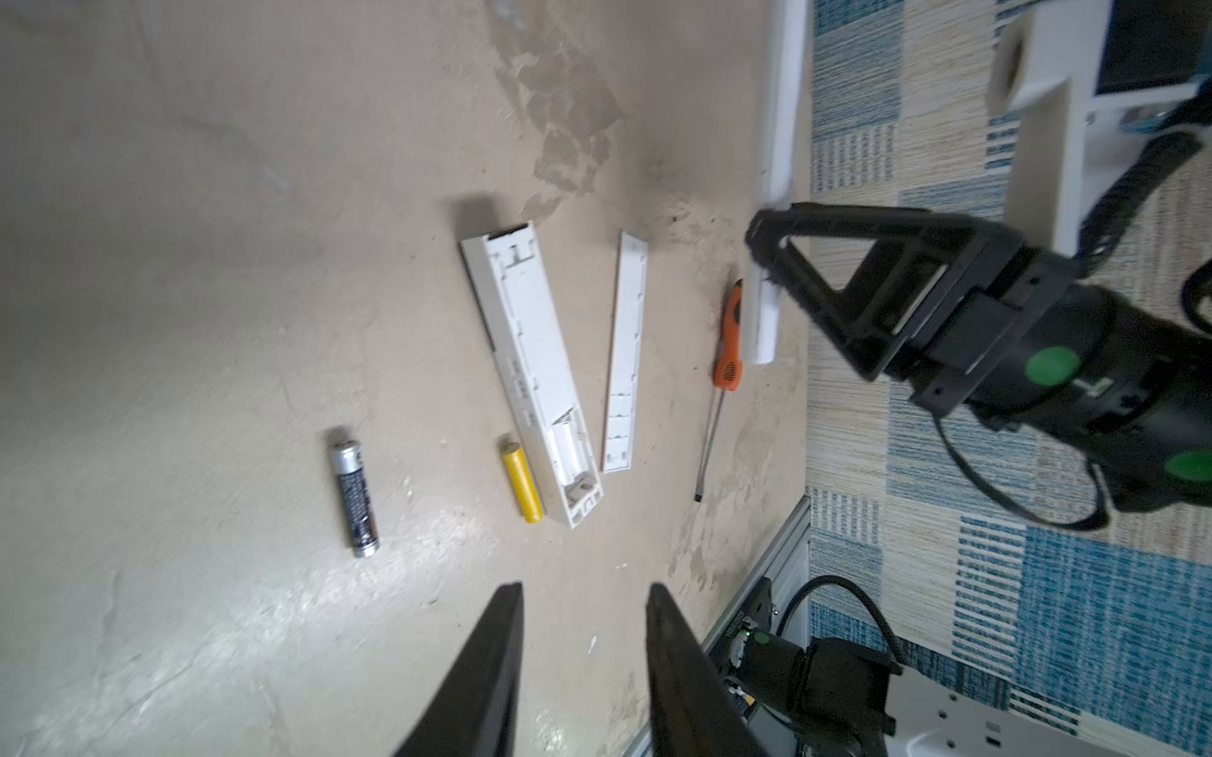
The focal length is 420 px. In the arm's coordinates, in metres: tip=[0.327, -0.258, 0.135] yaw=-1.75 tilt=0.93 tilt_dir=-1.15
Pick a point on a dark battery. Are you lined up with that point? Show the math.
Dark battery: at (347, 453)
Where the gripper would land if it went straight down: (373, 506)
Offset right in the image ≈ -0.010 m
Offset up in the image ≈ 0.021 m
Image right, in the arm's axes = (cos(yaw), sin(yaw)) = (cos(-1.75), sin(-1.75)) = (-0.178, -0.984)
Image up, in the arm's axes = (-sin(yaw), cos(yaw)) = (0.984, -0.178)
Move = offset right × image right + offset up × image up = -0.010 × (-0.178, -0.984) + 0.021 × (0.984, -0.178) = (0.022, 0.006) m
Goal = tip + move = (0.327, -0.258) + (0.022, 0.006) = (0.349, -0.252) m
Distance to move = √(0.022² + 0.006²) = 0.023 m
Lined up (within 0.02 m)? 0.023 ≥ 0.02, so no
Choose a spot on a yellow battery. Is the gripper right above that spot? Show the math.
Yellow battery: at (511, 453)
Where the gripper would land if it went straight down: (373, 506)
Offset right in the image ≈ 0.067 m
Offset up in the image ≈ 0.010 m
Image right, in the arm's axes = (cos(yaw), sin(yaw)) = (cos(-1.75), sin(-1.75)) = (-0.178, -0.984)
Image up, in the arm's axes = (-sin(yaw), cos(yaw)) = (0.984, -0.178)
Move = offset right × image right + offset up × image up = 0.067 × (-0.178, -0.984) + 0.010 × (0.984, -0.178) = (-0.002, -0.068) m
Goal = tip + move = (0.327, -0.258) + (-0.002, -0.068) = (0.325, -0.326) m
Distance to move = √((-0.002)² + (-0.068)²) = 0.068 m
Lined up (within 0.02 m)? 0.068 ≥ 0.02, so no
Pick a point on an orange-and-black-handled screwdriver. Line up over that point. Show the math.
Orange-and-black-handled screwdriver: at (726, 380)
Where the gripper would land if it went straight down: (373, 506)
Offset right in the image ≈ 0.312 m
Offset up in the image ≈ 0.040 m
Image right, in the arm's axes = (cos(yaw), sin(yaw)) = (cos(-1.75), sin(-1.75)) = (-0.178, -0.984)
Image up, in the arm's axes = (-sin(yaw), cos(yaw)) = (0.984, -0.178)
Move = offset right × image right + offset up × image up = 0.312 × (-0.178, -0.984) + 0.040 × (0.984, -0.178) = (-0.016, -0.314) m
Goal = tip + move = (0.327, -0.258) + (-0.016, -0.314) = (0.311, -0.572) m
Distance to move = √((-0.016)² + (-0.314)²) = 0.314 m
Lined up before moving (within 0.02 m)? 0.314 ≥ 0.02, so no
